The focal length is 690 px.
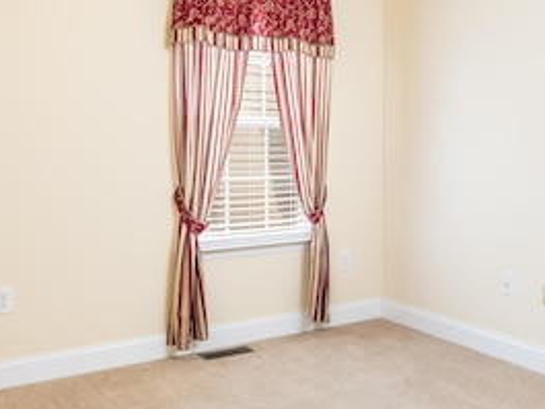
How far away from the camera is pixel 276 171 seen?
4.34 m

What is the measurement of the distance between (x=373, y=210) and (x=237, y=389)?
5.64 feet

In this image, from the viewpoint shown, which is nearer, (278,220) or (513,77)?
(513,77)

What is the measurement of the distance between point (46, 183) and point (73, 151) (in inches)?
8.2

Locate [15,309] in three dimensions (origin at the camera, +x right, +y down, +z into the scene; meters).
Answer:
(-1.22, 0.51, 3.68)

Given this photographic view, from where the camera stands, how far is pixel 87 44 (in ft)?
12.3

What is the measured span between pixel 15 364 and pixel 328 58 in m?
2.43

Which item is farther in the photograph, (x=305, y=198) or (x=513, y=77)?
(x=305, y=198)

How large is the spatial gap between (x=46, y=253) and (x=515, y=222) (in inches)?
95.6

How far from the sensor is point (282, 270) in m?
4.37

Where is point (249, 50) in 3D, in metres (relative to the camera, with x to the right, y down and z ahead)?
(-0.11, -0.90, 4.09)

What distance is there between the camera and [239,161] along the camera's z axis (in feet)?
13.8

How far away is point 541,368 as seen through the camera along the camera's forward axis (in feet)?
11.2

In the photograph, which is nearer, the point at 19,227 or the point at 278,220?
the point at 19,227

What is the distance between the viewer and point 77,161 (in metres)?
3.77

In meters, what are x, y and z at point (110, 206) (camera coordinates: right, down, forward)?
(-0.83, 0.01, 3.86)

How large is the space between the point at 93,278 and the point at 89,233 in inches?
9.4

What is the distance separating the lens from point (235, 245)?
418 cm

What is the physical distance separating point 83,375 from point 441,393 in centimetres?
183

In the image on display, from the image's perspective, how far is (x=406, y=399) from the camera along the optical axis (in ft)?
10.4

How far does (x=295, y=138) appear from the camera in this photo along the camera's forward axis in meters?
4.29
